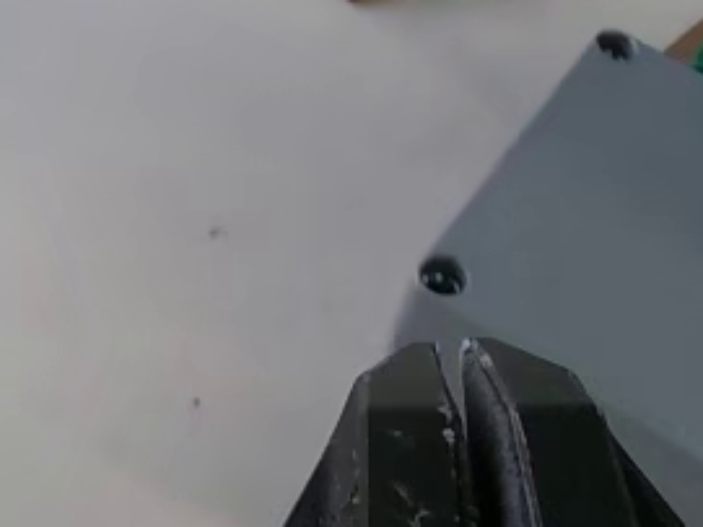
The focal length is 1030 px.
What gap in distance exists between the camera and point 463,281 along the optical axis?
0.159 m

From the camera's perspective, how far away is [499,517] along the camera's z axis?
7.2 cm

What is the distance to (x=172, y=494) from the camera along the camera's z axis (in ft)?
0.619

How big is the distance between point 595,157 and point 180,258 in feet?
0.298

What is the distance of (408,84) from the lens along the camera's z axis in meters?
0.260

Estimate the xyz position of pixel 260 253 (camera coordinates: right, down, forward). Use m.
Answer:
(-0.020, -0.002, 0.223)

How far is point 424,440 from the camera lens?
0.074 metres

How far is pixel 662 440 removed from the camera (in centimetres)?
14.5

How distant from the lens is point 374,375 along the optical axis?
84mm

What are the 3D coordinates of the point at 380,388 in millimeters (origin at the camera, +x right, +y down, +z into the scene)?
(2, 10, 81)

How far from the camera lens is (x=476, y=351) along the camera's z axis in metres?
0.089

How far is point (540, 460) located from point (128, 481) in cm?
13.2

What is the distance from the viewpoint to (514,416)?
76 millimetres

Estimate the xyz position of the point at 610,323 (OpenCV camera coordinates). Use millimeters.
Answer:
(40, 9, 156)

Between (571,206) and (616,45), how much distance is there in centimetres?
4.6
